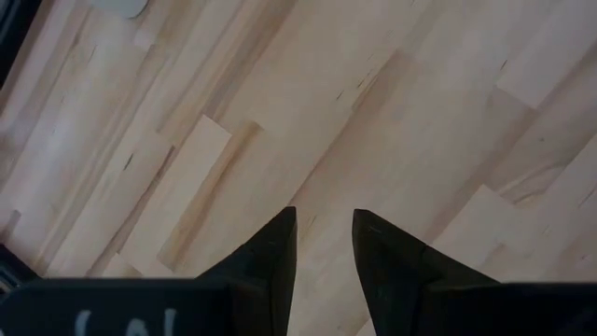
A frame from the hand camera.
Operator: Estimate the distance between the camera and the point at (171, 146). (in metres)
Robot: 0.338 m
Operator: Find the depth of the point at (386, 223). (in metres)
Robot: 0.092 m
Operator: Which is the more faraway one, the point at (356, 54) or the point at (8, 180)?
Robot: The point at (8, 180)
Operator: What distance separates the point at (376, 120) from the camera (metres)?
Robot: 0.296 m
